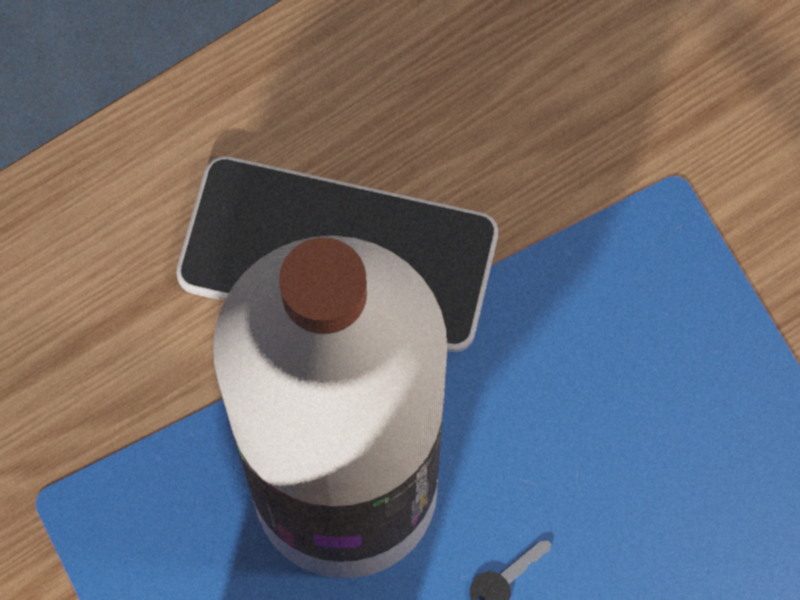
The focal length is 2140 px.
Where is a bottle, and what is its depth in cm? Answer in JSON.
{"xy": [335, 401], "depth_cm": 77.2}
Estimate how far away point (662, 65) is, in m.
1.098
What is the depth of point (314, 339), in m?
0.748
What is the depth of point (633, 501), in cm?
102.6
